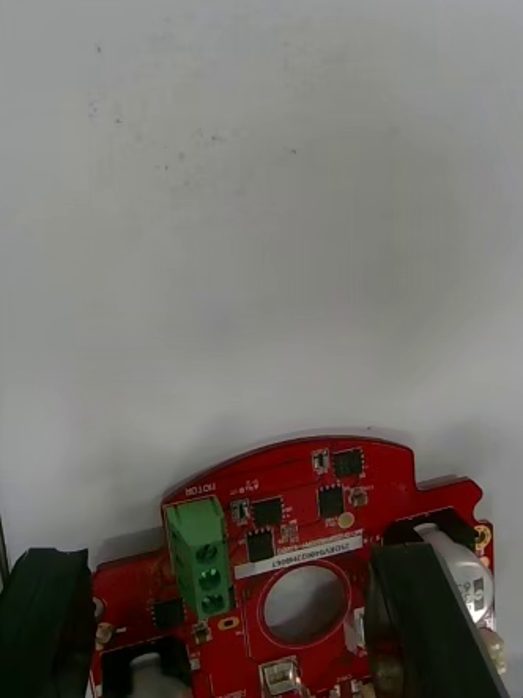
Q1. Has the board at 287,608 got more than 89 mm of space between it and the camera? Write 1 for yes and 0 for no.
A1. 1

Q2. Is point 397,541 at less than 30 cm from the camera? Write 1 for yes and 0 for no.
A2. 1

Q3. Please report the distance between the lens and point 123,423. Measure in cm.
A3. 11.7 cm

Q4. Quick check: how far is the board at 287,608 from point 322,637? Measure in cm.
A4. 1.0 cm

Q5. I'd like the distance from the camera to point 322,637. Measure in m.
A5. 0.142 m

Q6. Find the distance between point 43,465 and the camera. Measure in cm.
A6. 11.6 cm

